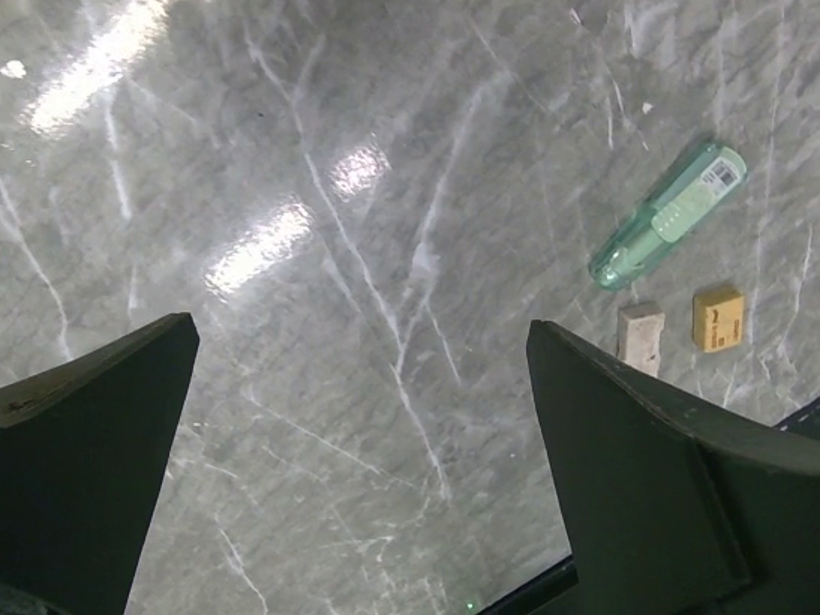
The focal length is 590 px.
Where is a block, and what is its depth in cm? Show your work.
Pixel: (715, 318)
Edge pixels: (718, 285), (718, 350)
Size in the image = 350 - 285 = 65 px
Physical size ≈ 3.6 cm
Distance = focal length · physical size / size in the image = 590 · 3.6 / 65 = 32.7 cm
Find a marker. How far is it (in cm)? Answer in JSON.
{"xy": [669, 215], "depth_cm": 27.5}
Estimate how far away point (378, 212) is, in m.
0.262
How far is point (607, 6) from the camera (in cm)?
23.8
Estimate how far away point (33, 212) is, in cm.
23.5
